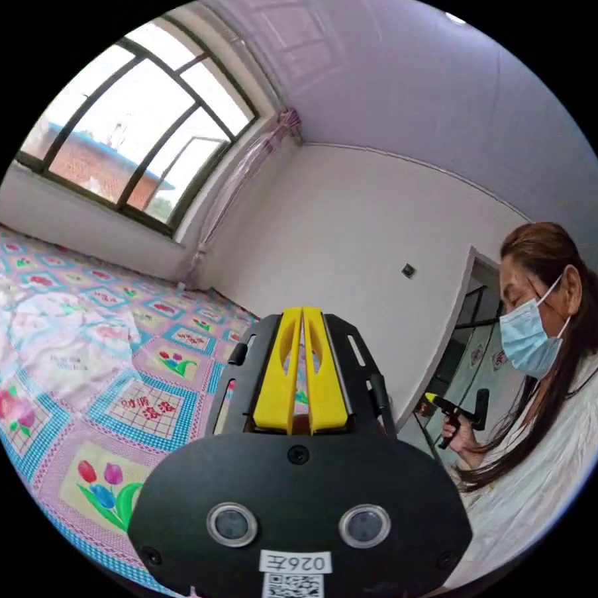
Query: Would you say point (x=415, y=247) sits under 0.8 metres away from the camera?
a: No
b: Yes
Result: a
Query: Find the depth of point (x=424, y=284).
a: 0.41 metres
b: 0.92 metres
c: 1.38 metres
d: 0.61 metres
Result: c
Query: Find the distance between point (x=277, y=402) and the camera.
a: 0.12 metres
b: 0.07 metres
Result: b
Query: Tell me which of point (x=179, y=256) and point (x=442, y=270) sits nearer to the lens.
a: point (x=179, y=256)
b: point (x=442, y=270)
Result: b
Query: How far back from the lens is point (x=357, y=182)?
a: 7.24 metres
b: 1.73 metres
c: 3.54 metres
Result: b
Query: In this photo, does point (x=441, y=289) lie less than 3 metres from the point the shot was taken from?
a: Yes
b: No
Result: a
